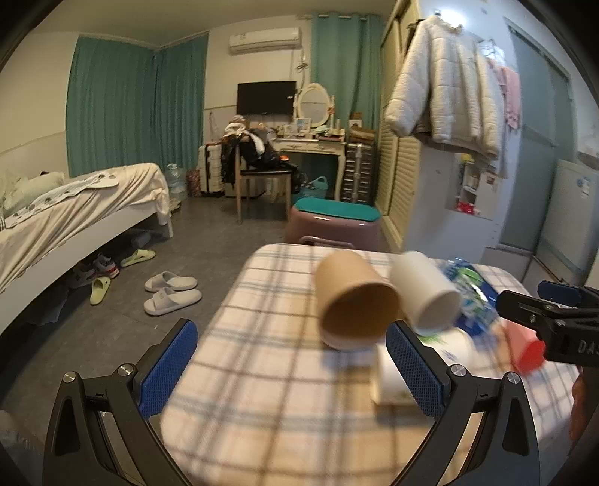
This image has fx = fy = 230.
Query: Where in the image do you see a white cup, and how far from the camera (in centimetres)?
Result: (425, 293), 17.4 cm
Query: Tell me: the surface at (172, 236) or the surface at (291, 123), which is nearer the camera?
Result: surface at (172, 236)
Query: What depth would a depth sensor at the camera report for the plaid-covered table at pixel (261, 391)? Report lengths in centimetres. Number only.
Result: 18.0
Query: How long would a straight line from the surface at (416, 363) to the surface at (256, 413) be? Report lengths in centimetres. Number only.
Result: 14.6
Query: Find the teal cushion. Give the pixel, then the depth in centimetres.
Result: (337, 210), 79.9 cm
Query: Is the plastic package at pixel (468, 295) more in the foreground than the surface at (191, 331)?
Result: no
